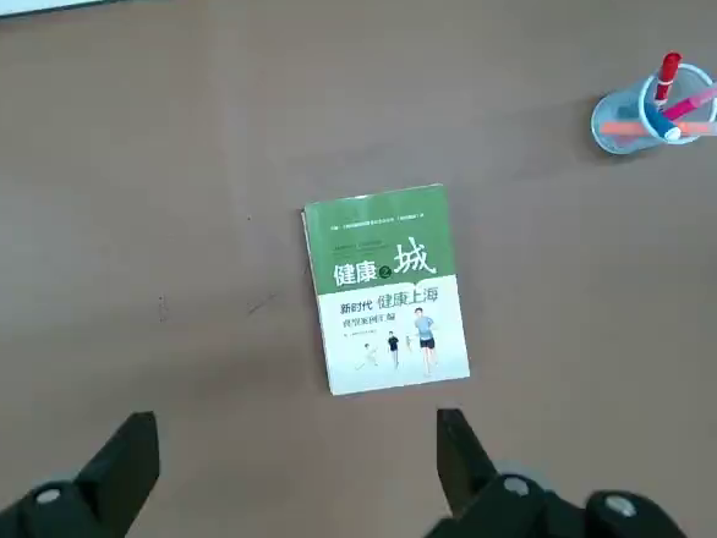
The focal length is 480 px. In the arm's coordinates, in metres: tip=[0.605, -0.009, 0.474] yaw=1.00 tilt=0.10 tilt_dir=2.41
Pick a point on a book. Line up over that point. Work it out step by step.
Book: at (381, 250)
Spot straight below the gripper: (315, 286)
Offset right in the image ≈ 0.080 m
Offset up in the image ≈ 0.044 m
Image right, in the arm's axes = (cos(yaw), sin(yaw)) = (cos(1.00), sin(1.00)) = (0.540, 0.841)
Image up, in the arm's axes = (-sin(yaw), cos(yaw)) = (-0.841, 0.540)
Move = offset right * image right + offset up * image up = 0.080 * (0.540, 0.841) + 0.044 * (-0.841, 0.540) = (0.006, 0.091) m
New position = tip + move = (0.605, -0.009) + (0.006, 0.091) = (0.611, 0.082) m
Distance to move = sqrt(0.006^2 + 0.091^2) = 0.091 m
Already lined up (within 0.02 m)? 0.091 >= 0.02, so no
